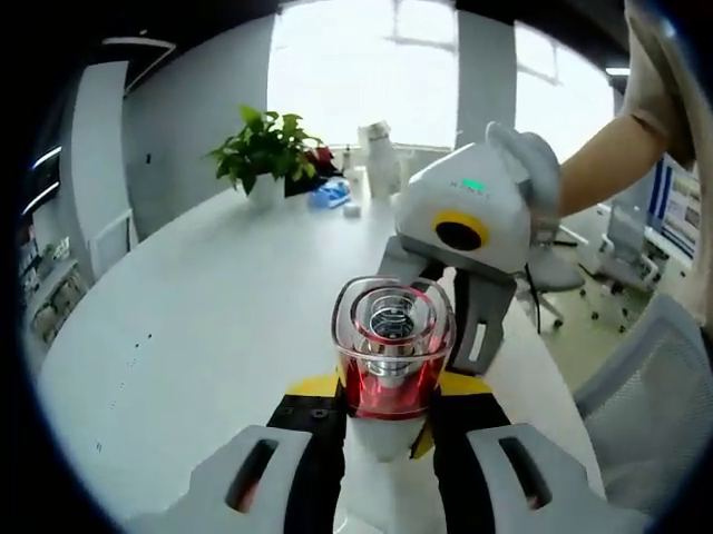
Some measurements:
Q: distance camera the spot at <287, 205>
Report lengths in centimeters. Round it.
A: ~75 cm
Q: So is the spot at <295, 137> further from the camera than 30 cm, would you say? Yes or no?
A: yes
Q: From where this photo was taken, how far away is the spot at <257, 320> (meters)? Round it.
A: ~0.29 m
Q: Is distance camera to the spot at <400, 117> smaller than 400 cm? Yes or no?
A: yes
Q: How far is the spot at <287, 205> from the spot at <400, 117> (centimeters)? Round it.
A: ~162 cm
